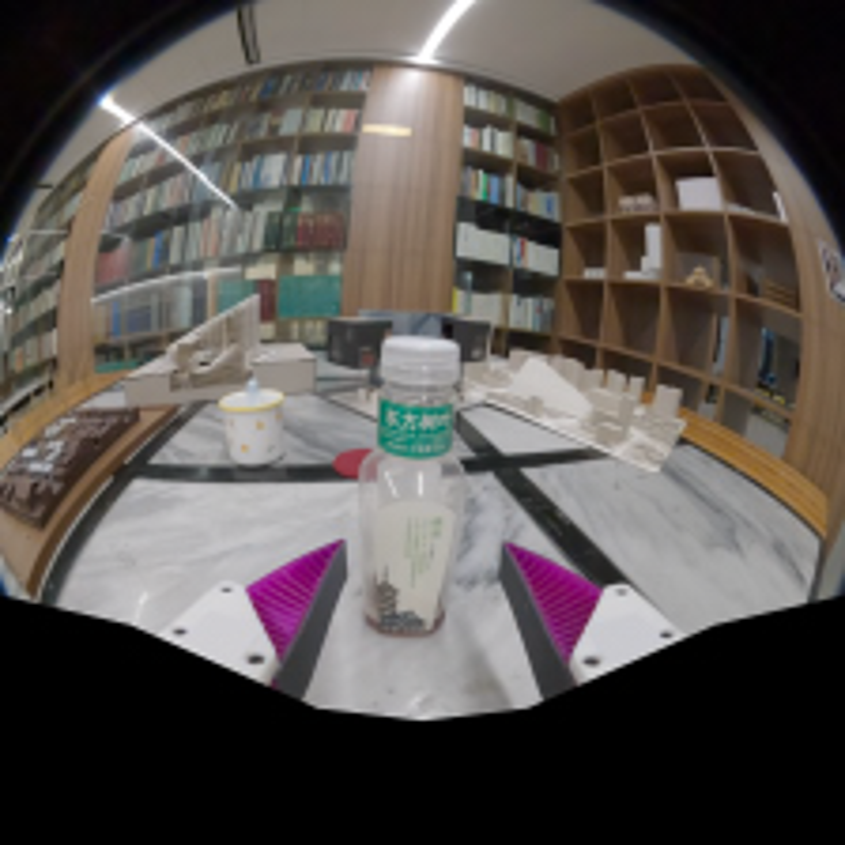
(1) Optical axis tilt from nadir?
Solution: 70 deg
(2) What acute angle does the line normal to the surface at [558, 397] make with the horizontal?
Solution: 45 deg
